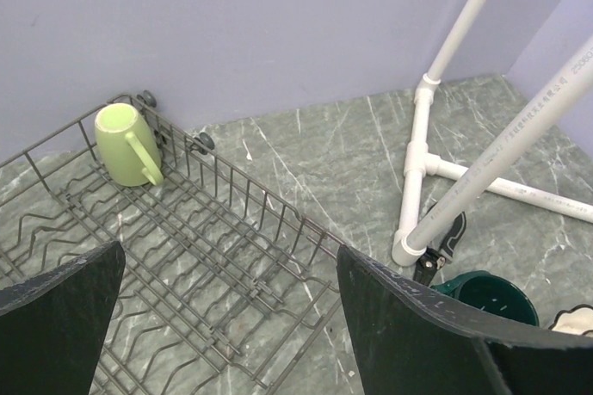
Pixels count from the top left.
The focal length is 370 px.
<question>Is pulling the pale green mug @ (125, 138) to the right in the photo a way to move it away from the dark teal mug @ (482, 290)? Answer in JSON.</question>
<answer>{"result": "no"}</answer>
<question>Would the dark teal mug @ (482, 290) be on the right or left hand side of a person looking over the camera's shoulder? Answer in JSON.</question>
<answer>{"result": "right"}</answer>
<question>If a loop walks image rows from top to bottom, which of the pale green mug @ (125, 138) or the dark teal mug @ (482, 290) does it hit last? Answer in JSON.</question>
<answer>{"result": "the dark teal mug"}</answer>
<question>In standard image coordinates, is the x value of the pale green mug @ (125, 138) less than half the image width? Answer in JSON.</question>
<answer>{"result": "yes"}</answer>
